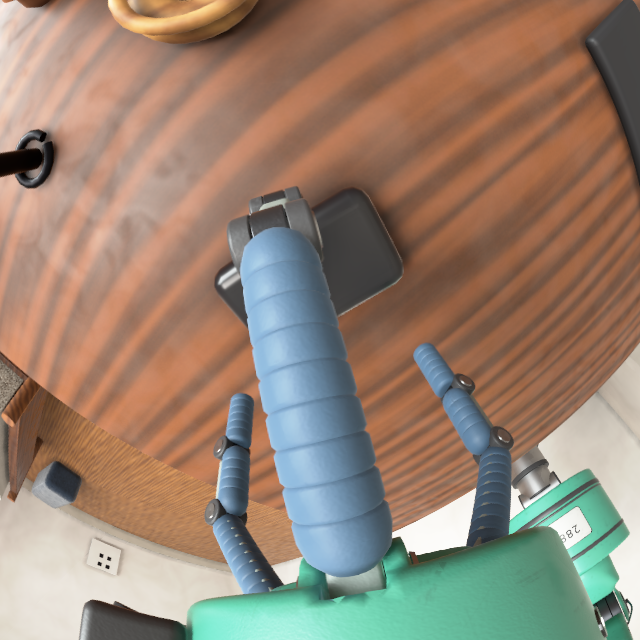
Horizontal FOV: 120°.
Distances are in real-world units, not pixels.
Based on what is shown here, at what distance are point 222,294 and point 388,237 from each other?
0.105 m

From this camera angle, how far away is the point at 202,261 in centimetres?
18.6

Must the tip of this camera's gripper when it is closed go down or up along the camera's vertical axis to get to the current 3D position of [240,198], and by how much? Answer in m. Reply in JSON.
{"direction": "up", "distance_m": 0.081}

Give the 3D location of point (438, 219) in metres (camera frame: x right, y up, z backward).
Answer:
(0.081, 0.069, -0.190)

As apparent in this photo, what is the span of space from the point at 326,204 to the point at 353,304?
6.4cm

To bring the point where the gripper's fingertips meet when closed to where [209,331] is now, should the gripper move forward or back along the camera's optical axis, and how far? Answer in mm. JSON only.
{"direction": "forward", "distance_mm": 37}

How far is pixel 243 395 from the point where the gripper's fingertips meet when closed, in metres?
0.065

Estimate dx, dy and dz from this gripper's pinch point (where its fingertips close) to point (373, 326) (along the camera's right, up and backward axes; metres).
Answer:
(0.041, 0.003, -0.052)

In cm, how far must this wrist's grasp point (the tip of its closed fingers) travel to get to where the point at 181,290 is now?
10.0

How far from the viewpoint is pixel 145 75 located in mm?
119

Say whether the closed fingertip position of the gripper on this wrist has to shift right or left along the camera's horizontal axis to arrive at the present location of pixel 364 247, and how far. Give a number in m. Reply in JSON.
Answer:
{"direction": "right", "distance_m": 0.026}

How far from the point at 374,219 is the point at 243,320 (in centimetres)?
10.1

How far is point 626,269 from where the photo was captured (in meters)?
0.236

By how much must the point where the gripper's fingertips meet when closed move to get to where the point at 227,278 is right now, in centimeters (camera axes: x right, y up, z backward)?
(-5.4, 3.2, 0.4)

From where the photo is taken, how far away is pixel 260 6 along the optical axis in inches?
4.22

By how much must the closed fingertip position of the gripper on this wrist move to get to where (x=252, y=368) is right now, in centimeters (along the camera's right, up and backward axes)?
(-5.3, -3.1, -5.8)

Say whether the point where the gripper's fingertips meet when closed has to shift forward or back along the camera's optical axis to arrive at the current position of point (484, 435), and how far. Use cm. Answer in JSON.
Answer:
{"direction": "back", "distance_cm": 5.4}

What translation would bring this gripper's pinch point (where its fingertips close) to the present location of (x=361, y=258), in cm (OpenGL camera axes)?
(2.5, 4.3, 0.1)

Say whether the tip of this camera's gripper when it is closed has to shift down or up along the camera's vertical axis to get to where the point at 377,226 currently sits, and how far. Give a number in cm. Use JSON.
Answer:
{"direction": "up", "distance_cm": 6.1}

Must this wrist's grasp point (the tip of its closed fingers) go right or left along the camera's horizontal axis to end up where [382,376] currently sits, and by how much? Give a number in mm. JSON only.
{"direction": "right", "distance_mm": 54}
